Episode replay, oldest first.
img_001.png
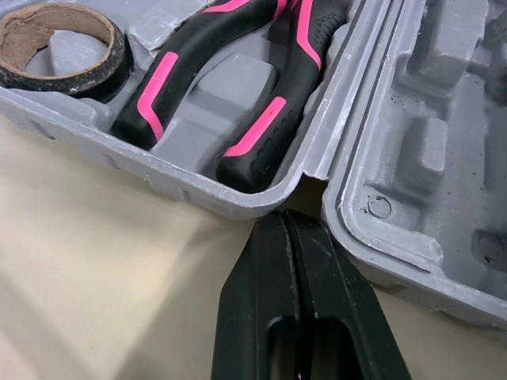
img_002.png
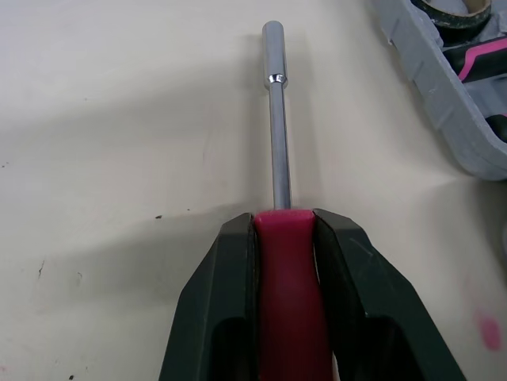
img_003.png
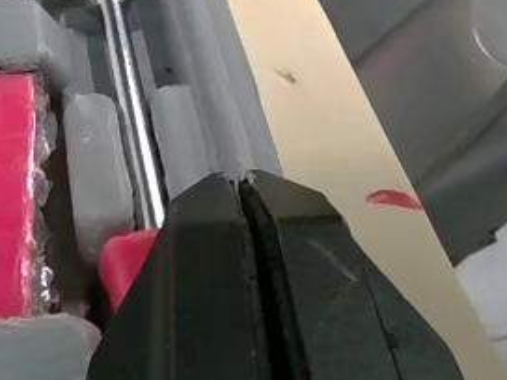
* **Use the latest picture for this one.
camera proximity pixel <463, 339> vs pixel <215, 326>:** pixel <215, 326>
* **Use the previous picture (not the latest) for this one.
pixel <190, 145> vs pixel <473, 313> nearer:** pixel <473, 313>
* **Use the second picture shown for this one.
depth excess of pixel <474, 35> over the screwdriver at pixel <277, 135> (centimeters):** 2.1
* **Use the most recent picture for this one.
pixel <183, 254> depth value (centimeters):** 7.7
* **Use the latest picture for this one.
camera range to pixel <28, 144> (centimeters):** 11.2
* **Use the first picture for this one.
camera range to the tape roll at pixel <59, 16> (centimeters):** 11.3
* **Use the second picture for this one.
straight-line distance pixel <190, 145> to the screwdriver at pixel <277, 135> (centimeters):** 3.2
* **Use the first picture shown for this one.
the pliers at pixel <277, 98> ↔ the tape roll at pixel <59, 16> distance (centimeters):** 8.7
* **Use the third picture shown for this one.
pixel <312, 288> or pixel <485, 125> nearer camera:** pixel <312, 288>
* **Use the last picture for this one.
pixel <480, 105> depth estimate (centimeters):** 27.9
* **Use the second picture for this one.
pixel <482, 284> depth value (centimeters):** 9.8
